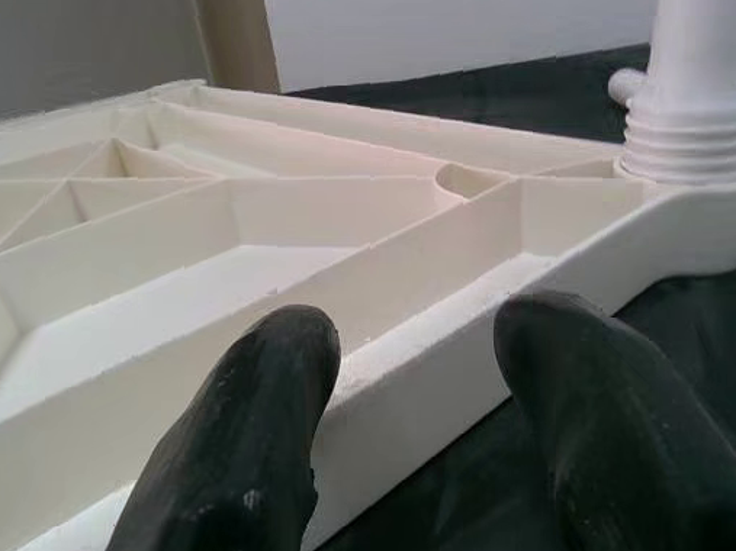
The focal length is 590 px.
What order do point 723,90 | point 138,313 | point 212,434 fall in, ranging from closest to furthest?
point 212,434
point 723,90
point 138,313

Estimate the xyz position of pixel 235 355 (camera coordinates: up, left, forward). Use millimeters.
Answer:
(-11, 18, 79)

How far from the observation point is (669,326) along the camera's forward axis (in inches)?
7.18

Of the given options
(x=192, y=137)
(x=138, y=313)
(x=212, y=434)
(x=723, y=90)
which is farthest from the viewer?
(x=192, y=137)

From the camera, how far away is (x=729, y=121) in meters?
0.183

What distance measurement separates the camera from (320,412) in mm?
89

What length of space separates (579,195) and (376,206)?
79mm

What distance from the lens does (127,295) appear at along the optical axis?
24.4 centimetres

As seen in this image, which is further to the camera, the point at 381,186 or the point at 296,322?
the point at 381,186

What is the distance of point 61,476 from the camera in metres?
0.127

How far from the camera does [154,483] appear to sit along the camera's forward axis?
0.063 metres

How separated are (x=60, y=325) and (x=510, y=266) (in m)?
0.177

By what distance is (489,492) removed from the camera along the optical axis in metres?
0.135

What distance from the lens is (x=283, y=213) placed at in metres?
0.259

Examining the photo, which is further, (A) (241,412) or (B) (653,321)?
(B) (653,321)

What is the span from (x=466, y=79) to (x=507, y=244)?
0.409 metres

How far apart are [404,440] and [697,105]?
0.144 meters

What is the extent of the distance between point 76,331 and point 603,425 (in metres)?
0.209

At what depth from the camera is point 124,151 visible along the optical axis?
1.162 feet

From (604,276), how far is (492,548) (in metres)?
0.089

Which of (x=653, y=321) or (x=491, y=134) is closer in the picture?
(x=653, y=321)

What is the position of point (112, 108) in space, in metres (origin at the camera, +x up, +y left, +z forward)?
(0.133, 0.203, 0.455)

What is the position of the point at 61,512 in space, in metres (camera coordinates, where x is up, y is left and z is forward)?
(-0.052, 0.067, 0.127)
